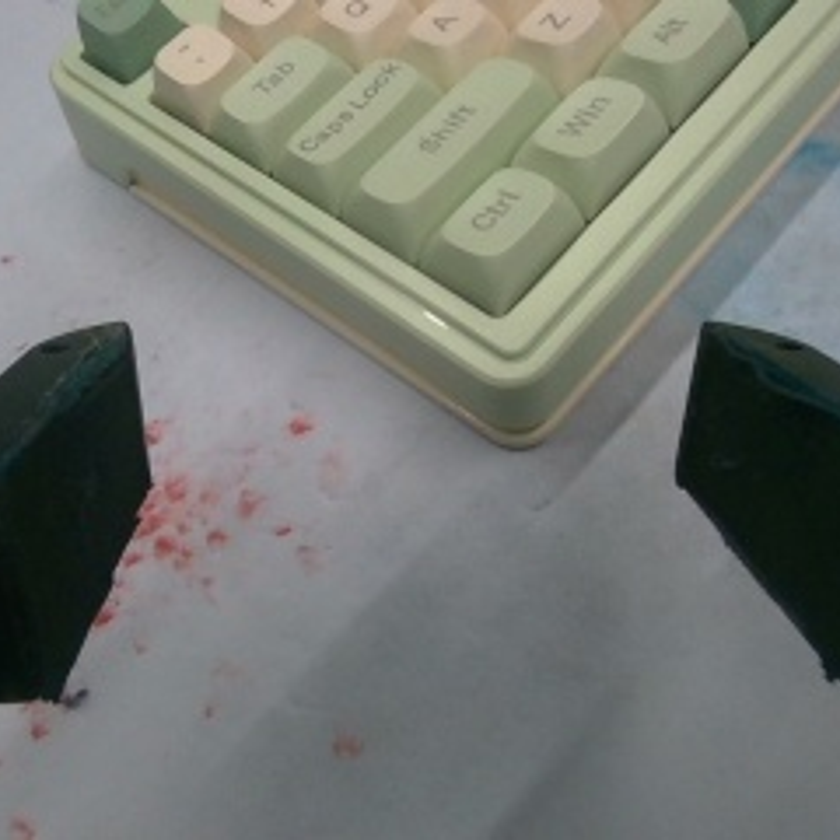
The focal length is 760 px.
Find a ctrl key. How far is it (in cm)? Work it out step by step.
Position in the image: (516, 222)
Edges: (455, 292), (552, 182)
Size in the image = sqrt((552 - 455)**2 + (292 - 182)**2) = 147 px
True size ~ 2.3 cm
Distance from the camera = focal length * true size / size in the image = 760 * 2.3 / 147 = 11.9 cm
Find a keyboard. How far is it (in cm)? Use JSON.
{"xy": [470, 166], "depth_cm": 12.8}
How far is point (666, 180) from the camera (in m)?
0.124
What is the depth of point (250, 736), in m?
0.122
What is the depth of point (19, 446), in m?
0.074
